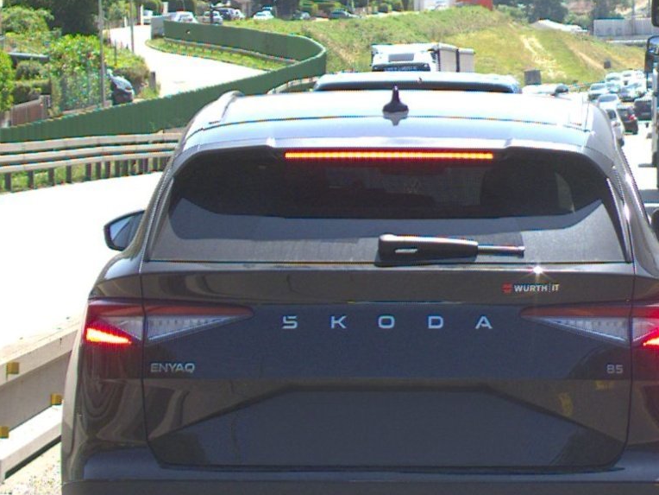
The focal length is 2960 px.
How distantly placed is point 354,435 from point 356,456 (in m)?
0.09

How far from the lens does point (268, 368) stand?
730cm

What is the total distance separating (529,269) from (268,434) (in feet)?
2.50

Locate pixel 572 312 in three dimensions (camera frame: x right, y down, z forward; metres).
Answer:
(0.60, 0.16, 7.27)

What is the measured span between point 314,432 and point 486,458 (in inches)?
17.2

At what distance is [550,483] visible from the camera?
7.26 metres

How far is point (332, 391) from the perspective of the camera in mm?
7286

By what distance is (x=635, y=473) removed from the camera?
7.31 metres

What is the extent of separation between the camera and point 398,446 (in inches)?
289

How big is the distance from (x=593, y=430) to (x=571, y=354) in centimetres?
19

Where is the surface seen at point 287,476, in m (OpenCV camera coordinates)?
(-0.10, 0.56, 7.26)

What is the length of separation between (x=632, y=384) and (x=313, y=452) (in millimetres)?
805

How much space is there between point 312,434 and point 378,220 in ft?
1.82

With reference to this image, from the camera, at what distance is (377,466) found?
743cm

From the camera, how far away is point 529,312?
7.28 m

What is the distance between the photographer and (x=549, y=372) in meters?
7.25

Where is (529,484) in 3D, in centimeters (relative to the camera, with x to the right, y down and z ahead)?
(49, 58, 730)

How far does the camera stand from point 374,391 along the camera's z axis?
7.28 meters
